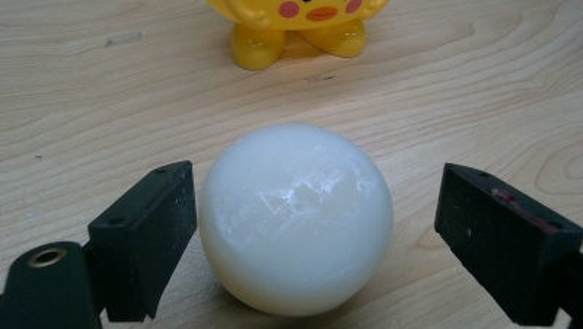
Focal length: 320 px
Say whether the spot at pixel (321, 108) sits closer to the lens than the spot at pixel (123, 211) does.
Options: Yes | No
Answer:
No
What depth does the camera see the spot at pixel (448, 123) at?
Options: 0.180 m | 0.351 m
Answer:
0.180 m
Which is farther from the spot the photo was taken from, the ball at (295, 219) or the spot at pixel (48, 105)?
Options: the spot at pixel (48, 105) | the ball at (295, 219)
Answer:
the spot at pixel (48, 105)
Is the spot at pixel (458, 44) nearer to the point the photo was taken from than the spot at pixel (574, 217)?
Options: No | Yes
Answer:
No
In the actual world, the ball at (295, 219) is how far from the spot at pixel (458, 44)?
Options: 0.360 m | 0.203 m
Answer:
0.203 m
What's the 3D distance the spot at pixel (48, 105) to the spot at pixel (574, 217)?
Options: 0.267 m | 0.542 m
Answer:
0.267 m
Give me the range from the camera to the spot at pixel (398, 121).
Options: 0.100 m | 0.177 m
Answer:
0.177 m
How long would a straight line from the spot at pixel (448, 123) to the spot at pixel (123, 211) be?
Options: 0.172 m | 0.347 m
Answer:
0.172 m
